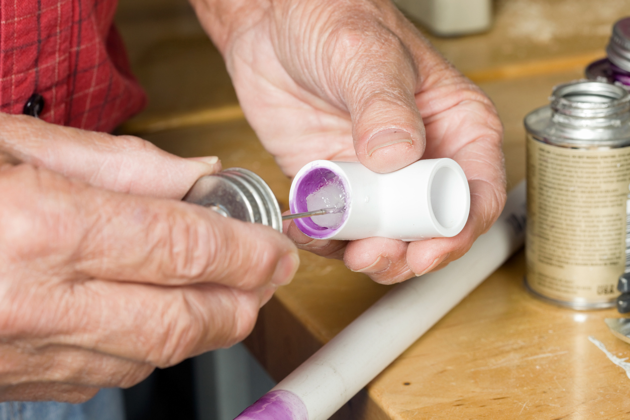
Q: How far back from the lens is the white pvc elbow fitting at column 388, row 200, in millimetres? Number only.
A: 292
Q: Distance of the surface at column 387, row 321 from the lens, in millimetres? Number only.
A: 310
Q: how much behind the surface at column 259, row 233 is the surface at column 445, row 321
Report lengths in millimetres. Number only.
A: 79
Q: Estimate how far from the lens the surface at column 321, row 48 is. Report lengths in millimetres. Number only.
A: 342
